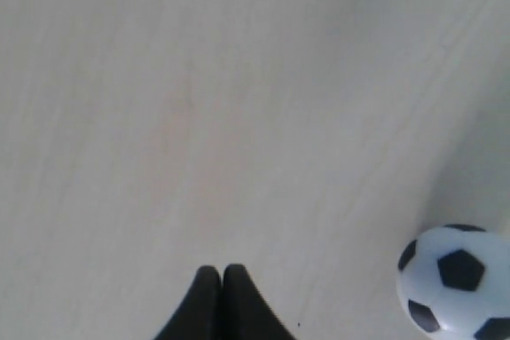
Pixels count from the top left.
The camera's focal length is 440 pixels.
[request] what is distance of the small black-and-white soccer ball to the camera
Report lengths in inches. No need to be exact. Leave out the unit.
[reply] 5
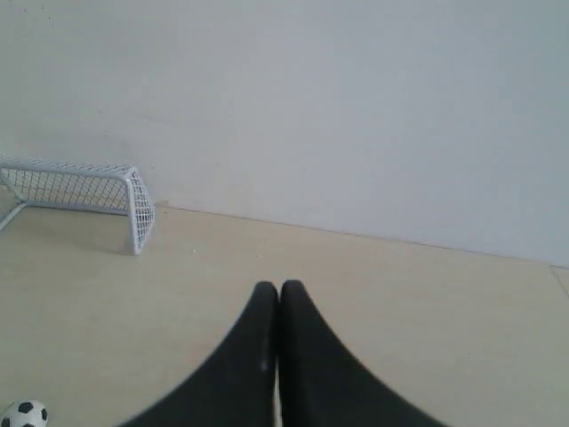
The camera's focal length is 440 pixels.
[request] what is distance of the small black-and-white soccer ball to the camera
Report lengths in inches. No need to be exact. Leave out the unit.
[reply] 14
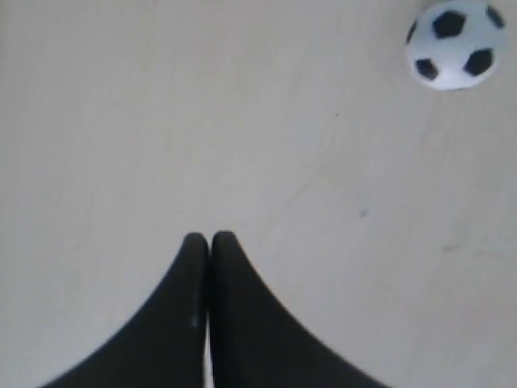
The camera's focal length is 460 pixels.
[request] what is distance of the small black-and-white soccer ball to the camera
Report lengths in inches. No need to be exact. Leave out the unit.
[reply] 7
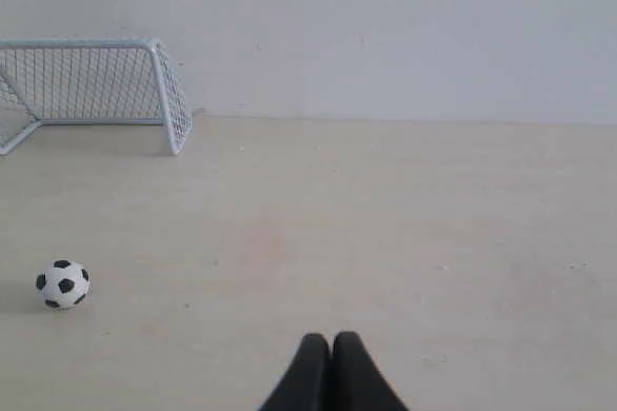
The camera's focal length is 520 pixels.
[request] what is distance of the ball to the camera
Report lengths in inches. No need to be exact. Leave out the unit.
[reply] 14
